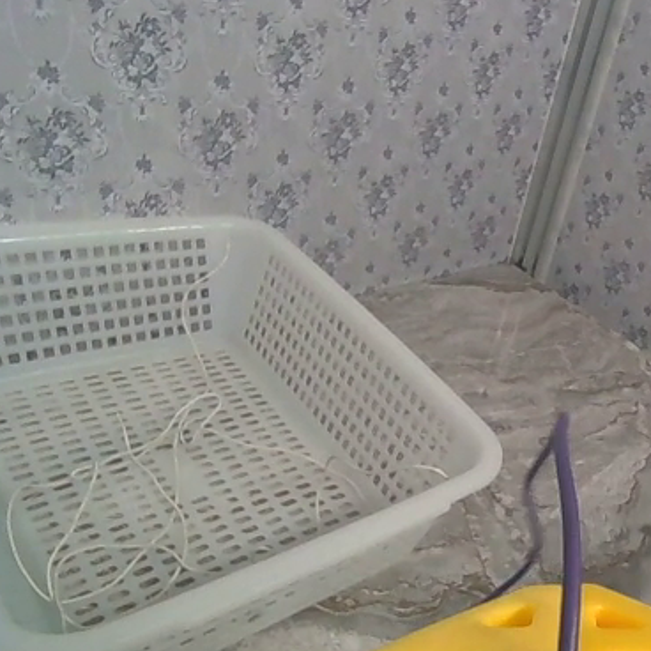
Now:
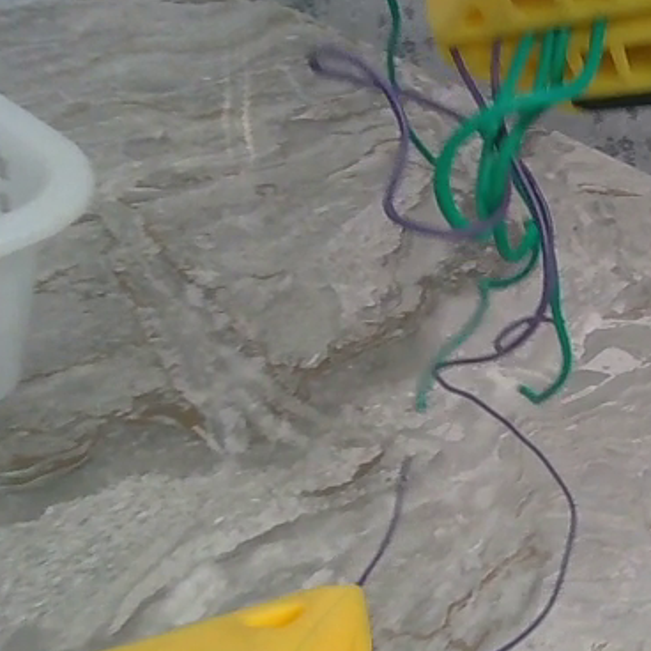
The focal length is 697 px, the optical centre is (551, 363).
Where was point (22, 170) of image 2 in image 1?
[463, 440]
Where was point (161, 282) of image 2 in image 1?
[480, 498]
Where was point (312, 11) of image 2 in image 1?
[575, 298]
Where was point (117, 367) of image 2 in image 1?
[455, 552]
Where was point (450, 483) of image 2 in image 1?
out of view
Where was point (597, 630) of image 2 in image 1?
out of view
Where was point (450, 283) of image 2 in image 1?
out of view
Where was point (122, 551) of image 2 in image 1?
out of view
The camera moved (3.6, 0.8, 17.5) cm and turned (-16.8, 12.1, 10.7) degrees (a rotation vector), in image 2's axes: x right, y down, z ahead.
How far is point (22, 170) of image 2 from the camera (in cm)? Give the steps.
Same point in image 1: (463, 440)
Lens distortion: too large to triangulate
Depth ~ 23.7 cm
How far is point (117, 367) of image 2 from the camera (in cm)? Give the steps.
Same point in image 1: (455, 552)
Lens distortion: small
Without the rotation = (455, 552) rotated by (16.8, -12.1, -10.7) degrees = (324, 376)
Parallax in x = 324 - 117 = 207 px
Pixels from centre = 324 - 551 = -227 px
Depth = (focal length * move right - pixels from centre * move ahead) / parallax = (697 * 3.6 - (-227) * 17.5) / 207 = (2509.2 - (-3972.5)) / 207 = 6481.7 / 207 = 31.3 cm
